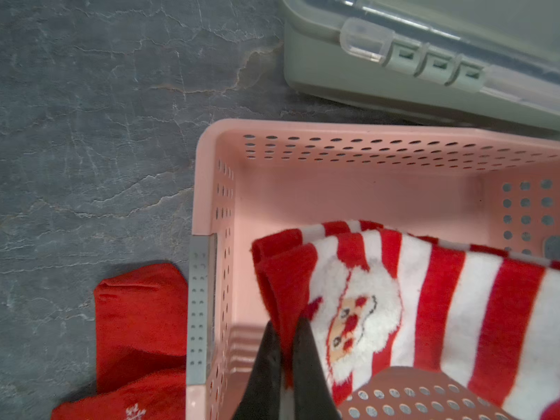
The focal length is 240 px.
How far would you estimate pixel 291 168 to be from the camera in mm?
220

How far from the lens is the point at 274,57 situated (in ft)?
0.743

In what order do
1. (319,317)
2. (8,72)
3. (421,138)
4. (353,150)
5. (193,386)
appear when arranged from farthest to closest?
(8,72) → (353,150) → (421,138) → (193,386) → (319,317)

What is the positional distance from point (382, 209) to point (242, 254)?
0.142m

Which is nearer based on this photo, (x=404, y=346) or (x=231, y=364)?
(x=404, y=346)

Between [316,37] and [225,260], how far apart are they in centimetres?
15.2

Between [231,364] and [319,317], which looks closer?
[319,317]

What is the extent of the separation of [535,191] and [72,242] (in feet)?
1.358

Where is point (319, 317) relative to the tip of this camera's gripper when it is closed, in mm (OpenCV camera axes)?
(13, -6, 3)

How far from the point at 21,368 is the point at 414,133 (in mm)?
352

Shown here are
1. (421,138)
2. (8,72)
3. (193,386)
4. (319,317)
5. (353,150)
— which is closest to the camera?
(319,317)

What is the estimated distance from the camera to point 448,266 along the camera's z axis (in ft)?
0.444

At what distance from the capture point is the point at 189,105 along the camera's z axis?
21.9 cm

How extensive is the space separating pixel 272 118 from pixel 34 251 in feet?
0.764

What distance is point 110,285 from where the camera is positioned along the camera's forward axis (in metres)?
0.201

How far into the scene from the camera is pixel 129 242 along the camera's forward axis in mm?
215

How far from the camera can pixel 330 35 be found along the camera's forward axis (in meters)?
0.122

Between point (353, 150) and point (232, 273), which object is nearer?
point (353, 150)

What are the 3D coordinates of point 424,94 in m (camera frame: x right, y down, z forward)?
(0.100, -0.075, 0.156)

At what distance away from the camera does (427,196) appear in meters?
0.236

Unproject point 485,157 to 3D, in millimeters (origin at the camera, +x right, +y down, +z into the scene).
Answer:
(172, -41, 189)

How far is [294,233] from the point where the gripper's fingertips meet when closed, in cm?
4.0

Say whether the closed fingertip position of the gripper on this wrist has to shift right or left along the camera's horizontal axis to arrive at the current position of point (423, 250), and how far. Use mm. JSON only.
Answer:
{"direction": "right", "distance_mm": 81}

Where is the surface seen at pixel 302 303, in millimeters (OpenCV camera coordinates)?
(9, 35, 93)

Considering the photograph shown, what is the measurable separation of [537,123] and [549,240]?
0.343 feet

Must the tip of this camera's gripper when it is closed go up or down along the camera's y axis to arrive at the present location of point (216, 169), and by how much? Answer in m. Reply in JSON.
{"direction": "up", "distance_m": 0.071}

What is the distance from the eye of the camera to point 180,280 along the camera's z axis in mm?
214
